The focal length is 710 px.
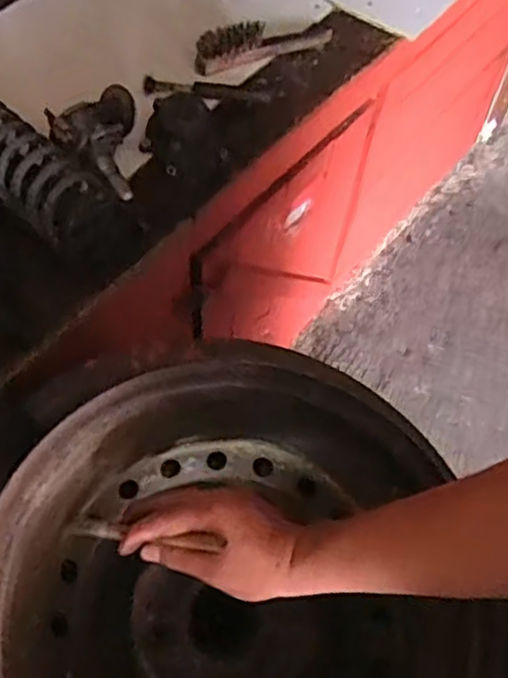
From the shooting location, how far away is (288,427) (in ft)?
2.033

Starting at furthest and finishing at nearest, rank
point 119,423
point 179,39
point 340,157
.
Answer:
point 340,157, point 179,39, point 119,423

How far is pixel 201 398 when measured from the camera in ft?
1.947

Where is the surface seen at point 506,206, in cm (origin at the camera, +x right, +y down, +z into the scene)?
(61.9, -32.2, 179.2)

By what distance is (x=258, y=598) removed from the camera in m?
0.509

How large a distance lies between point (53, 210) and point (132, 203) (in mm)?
95

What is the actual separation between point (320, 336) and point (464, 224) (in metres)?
0.495

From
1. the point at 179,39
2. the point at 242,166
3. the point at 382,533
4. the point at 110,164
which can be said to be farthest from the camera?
the point at 179,39

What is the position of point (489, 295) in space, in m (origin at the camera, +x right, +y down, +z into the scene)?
(0.544, -0.098, 1.680)

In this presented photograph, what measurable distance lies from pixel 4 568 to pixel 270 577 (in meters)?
0.194

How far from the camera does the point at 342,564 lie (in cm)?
49.5

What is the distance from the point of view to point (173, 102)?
885mm

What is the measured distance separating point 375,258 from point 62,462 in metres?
1.251

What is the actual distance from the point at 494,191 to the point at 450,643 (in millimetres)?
1414

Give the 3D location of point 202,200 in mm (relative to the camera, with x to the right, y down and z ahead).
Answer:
(-66, -175, 910)

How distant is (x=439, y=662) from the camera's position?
23.78 inches

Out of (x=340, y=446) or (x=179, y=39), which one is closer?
(x=340, y=446)

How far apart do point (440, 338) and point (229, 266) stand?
2.463 ft

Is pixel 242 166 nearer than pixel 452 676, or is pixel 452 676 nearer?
pixel 452 676

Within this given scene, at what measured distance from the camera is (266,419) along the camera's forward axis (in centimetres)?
61.8

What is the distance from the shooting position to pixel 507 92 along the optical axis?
1.869 metres

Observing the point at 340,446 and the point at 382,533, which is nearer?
the point at 382,533

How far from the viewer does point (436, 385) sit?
1.538m
